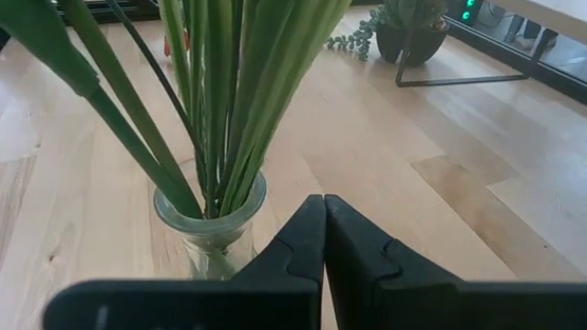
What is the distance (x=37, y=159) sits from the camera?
0.31 metres

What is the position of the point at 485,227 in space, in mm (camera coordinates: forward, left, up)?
(269, -150, -49)

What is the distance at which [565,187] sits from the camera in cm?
30.9

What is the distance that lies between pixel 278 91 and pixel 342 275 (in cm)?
4.6

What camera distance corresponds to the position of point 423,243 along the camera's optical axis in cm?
25.5

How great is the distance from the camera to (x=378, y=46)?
1.625ft

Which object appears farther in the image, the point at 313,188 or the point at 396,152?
the point at 396,152

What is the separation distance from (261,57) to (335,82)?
0.39 meters

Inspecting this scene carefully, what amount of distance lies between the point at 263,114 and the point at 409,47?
1.368 ft

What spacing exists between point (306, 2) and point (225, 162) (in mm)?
49

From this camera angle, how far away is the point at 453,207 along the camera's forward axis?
285 millimetres

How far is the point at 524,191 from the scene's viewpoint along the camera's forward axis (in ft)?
0.99

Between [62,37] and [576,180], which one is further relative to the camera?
[576,180]

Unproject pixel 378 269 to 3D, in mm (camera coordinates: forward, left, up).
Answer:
(63, -16, -19)

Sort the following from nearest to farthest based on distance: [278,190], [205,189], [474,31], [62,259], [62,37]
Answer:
[62,37] → [205,189] → [62,259] → [278,190] → [474,31]

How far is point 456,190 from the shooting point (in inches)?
11.84

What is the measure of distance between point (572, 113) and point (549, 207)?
0.647 feet

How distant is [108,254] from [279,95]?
0.692 feet

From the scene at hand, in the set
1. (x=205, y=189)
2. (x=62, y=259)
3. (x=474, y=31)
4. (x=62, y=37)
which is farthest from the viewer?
(x=474, y=31)

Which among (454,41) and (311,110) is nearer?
(311,110)

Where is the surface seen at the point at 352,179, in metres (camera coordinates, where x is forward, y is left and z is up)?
(0.304, -0.052, -0.013)

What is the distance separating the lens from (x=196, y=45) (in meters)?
0.08

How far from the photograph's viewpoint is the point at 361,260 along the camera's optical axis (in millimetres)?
67
